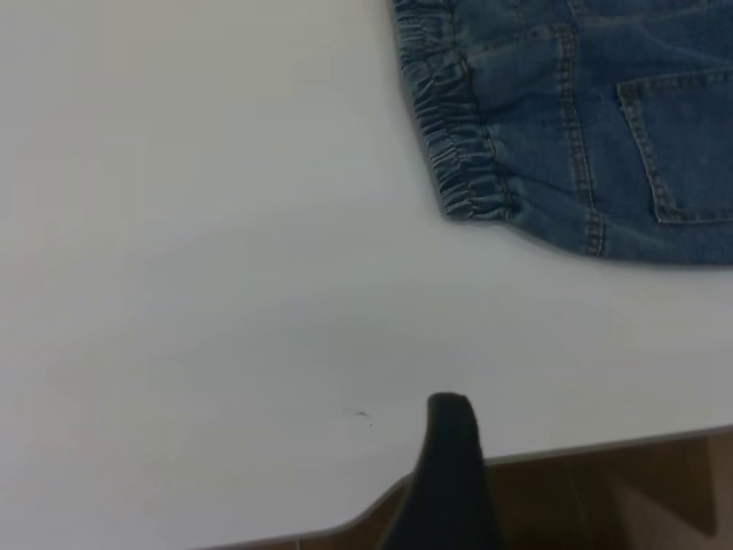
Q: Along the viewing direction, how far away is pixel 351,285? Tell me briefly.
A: 44.1 cm, roughly.
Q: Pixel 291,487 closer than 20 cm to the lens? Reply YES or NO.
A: NO
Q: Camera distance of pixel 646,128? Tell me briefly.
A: Approximately 46.1 cm.
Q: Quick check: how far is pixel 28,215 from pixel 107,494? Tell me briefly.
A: Approximately 20.1 cm.
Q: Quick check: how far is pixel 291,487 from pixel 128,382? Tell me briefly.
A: Roughly 11.7 cm in a straight line.
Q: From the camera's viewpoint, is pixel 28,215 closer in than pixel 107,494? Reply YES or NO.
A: NO
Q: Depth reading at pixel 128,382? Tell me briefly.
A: Looks like 41.4 cm.
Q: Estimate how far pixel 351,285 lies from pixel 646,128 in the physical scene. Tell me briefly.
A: roughly 21.8 cm
